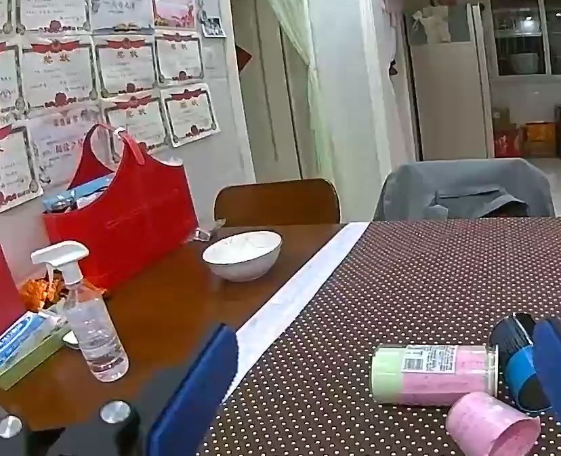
### Tell me if pixel 231,295 is beyond 0.51 m from the camera. Return a boolean.
true

### At what distance from the camera does pixel 377,321 appear in m? Digits only.
0.596

### What's the range from the camera to pixel 137,17 in m? Digits only.
1.215

